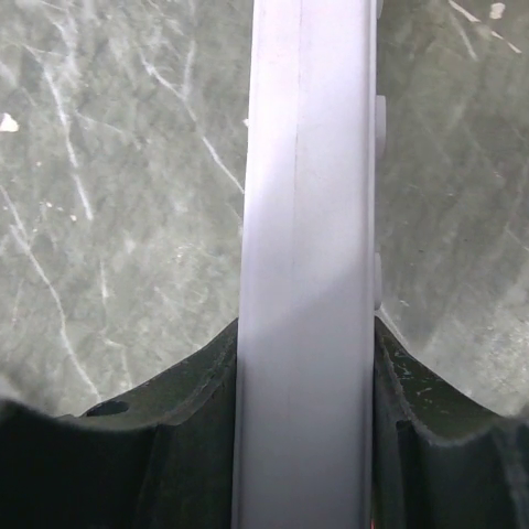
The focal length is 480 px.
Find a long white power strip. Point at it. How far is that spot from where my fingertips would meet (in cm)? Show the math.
Where the fingertips would meet: at (314, 323), depth: about 14.9 cm
Long white power strip: at (306, 256), depth: about 10.5 cm
Ahead = object depth - fingertip depth = 10.5 - 14.9 = -4.4 cm
Right of the fingertips: about 0.0 cm
Down from the fingertips: about -2.0 cm
Straight-line distance = sqrt(ahead^2 + right^2 + down^2) = sqrt((-4.4)^2 + 0.0^2 + (-2.0)^2) = 4.8 cm
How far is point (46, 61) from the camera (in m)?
0.25
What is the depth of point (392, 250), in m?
0.24
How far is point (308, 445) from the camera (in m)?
0.10
